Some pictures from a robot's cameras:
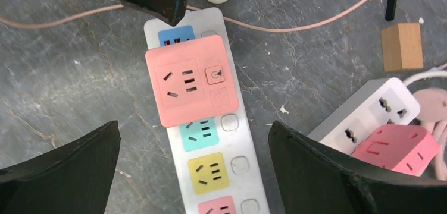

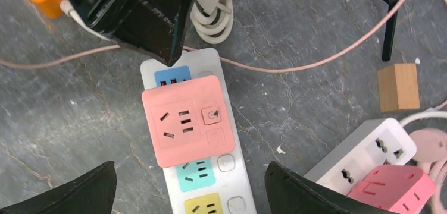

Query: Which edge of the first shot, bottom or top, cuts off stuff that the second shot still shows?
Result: Top.
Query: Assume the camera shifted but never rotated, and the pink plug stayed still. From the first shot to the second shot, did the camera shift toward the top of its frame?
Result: Yes.
